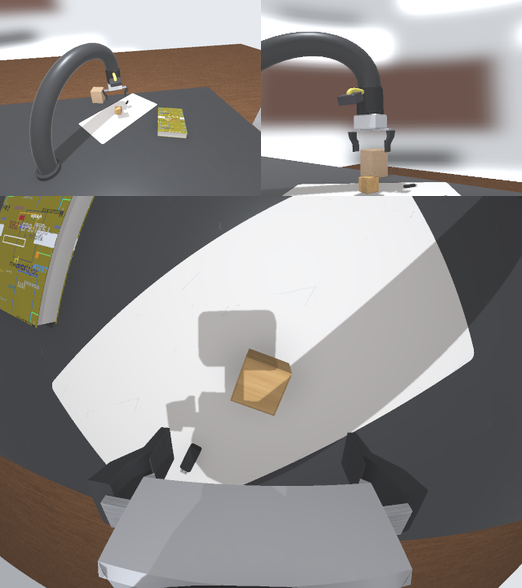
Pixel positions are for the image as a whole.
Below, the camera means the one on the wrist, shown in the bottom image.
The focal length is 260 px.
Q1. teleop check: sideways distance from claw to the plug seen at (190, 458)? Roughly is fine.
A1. Left: 7 cm.

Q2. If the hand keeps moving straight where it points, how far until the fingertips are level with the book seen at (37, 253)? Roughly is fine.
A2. 8 cm.

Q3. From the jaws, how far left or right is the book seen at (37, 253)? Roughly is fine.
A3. Left: 22 cm.

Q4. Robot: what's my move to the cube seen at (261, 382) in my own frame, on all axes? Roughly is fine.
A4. Right: 0 cm, up: 2 cm and forward: 6 cm.

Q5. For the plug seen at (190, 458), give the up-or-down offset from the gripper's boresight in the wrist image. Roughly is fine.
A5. Down: 8 cm.

